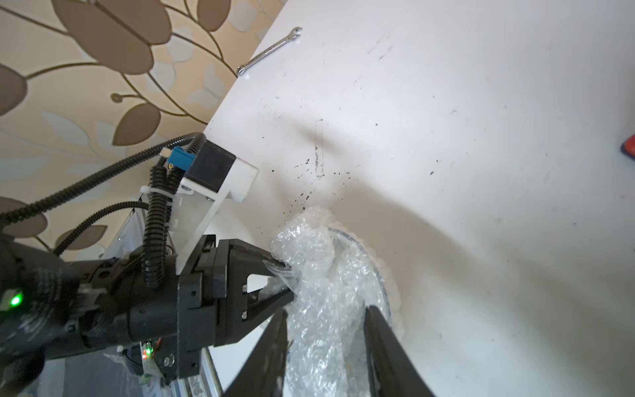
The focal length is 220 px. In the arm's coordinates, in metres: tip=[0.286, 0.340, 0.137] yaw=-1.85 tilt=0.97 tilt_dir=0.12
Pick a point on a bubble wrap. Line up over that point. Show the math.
Bubble wrap: pixel (338, 279)
Going straight down, the gripper lands at: (391, 310)
Error right in the image ≈ -0.024 m
Error up in the image ≈ 0.021 m
Image right, in the arm's axes = (cos(yaw), sin(yaw)) = (cos(-1.85), sin(-1.85)) = (-0.276, -0.961)
Image up, in the arm's axes = (-sin(yaw), cos(yaw)) = (0.961, -0.276)
Move = error right × image right + error up × image up = -0.024 × (-0.276, -0.961) + 0.021 × (0.961, -0.276) = (0.027, 0.017) m
Target = tip + move = (0.286, 0.340) + (0.027, 0.017) = (0.313, 0.357) m
Length of the move = √(0.027² + 0.017²) = 0.032 m
Lined up already (within 0.02 m)? 0.032 ≥ 0.02, so no
